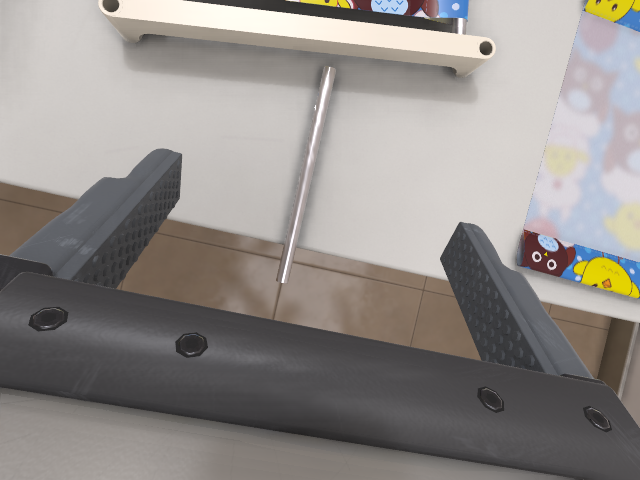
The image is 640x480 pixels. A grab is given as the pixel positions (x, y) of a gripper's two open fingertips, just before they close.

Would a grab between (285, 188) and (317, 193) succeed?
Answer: Yes

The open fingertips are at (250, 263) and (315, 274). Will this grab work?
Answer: No

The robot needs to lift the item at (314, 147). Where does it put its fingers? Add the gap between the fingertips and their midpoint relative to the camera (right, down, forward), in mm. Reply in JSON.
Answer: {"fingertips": [[283, 171], [325, 181]], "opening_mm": 33, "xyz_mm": [-12, -48, 288]}

